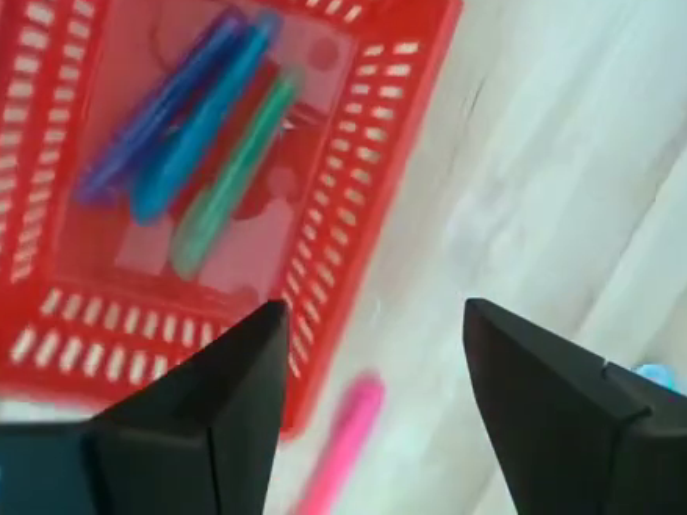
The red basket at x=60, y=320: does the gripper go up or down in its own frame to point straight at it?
In the gripper's own frame, the vertical direction toward the red basket at x=60, y=320 is down.

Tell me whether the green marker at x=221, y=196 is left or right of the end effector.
Left.

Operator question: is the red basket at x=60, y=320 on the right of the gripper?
Nope.

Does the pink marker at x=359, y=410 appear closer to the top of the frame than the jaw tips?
Nope.

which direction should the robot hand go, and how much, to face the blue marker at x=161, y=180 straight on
I'd say 73 millimetres to the left and 12 millimetres up.

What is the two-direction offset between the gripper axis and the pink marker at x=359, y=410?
To line the gripper up with the pink marker at x=359, y=410 in its own frame, it should move 1 millimetre to the right and 101 millimetres down.

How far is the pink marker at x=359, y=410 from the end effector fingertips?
My estimate: 140 millimetres.

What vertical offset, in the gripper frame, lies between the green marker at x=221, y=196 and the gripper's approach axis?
Jog 5 millimetres up.

